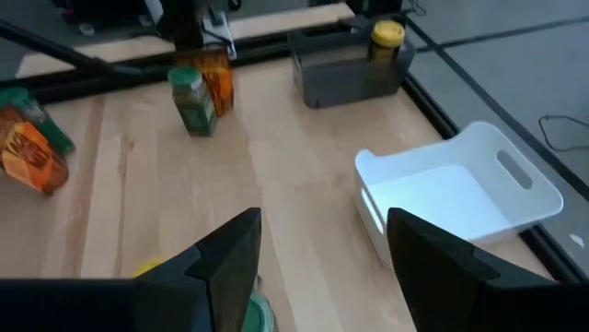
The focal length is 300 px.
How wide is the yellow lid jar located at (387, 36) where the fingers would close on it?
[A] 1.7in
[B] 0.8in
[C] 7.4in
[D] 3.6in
[A] 1.7in
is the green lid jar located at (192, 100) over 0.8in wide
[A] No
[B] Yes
[B] Yes
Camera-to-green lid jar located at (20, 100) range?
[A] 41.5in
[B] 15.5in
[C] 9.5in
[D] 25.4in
[B] 15.5in
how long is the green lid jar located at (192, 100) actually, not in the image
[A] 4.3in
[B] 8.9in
[A] 4.3in
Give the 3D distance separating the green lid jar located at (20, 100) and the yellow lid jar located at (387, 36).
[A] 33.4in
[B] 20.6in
[B] 20.6in
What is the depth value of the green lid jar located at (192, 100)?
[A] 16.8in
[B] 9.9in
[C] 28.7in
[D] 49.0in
[A] 16.8in
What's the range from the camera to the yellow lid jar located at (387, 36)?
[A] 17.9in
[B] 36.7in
[A] 17.9in
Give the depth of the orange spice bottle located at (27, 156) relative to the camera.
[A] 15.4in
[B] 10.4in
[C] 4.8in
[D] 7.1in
[A] 15.4in
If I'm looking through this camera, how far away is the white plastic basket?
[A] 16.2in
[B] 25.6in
[A] 16.2in
